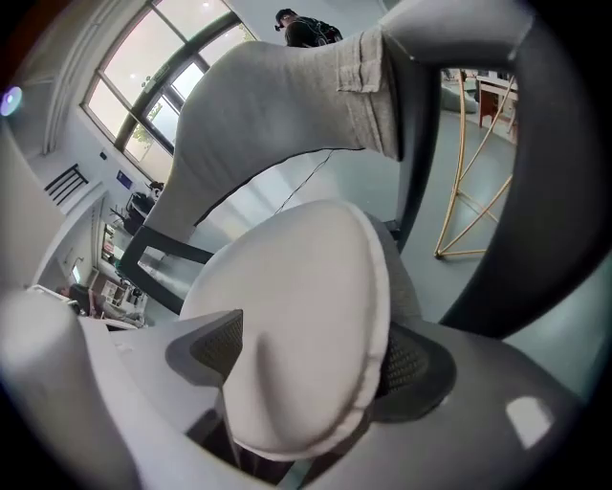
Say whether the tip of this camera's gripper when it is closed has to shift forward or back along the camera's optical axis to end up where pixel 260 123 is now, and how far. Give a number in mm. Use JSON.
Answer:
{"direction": "forward", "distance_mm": 110}

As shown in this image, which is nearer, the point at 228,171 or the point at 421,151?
the point at 421,151

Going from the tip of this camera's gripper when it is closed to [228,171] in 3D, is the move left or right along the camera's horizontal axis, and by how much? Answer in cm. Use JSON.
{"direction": "left", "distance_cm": 16.6}

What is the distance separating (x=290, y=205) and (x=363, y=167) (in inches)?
25.60

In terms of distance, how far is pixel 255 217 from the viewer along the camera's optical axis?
1.25 metres

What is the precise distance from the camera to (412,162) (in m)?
0.09

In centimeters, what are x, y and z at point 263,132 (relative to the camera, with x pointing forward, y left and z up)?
(22.8, 7.6, 20.4)

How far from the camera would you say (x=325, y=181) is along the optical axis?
109.7 centimetres

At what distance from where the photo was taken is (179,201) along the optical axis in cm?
27.0

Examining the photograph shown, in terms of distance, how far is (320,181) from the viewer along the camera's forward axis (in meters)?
1.12

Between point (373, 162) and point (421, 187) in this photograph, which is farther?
point (373, 162)

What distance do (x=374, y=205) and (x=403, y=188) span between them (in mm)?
701

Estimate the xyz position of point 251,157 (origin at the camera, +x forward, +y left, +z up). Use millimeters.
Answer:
(270, 112, 177)

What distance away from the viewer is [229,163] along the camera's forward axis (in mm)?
277

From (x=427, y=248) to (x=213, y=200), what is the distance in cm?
78.5

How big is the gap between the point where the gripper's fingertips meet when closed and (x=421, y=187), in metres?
0.16

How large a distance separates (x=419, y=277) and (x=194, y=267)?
7.045 ft

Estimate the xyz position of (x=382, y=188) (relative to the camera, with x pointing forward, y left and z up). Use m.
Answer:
(0.803, -0.488, 0.333)

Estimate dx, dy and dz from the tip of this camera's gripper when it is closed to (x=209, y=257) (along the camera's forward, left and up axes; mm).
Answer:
(249, 252, 9)

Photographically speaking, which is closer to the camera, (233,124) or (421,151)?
(421,151)

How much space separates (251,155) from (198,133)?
13.8 cm

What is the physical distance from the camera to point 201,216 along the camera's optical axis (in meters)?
0.32

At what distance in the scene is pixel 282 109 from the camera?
0.18m

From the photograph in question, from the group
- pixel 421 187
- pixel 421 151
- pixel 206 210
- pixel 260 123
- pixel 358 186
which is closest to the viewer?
pixel 421 151

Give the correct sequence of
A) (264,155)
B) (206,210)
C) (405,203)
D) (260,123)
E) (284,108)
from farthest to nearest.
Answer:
(206,210) > (264,155) > (260,123) > (284,108) > (405,203)

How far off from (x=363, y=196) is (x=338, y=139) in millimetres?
753

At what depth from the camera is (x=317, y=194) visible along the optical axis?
1035mm
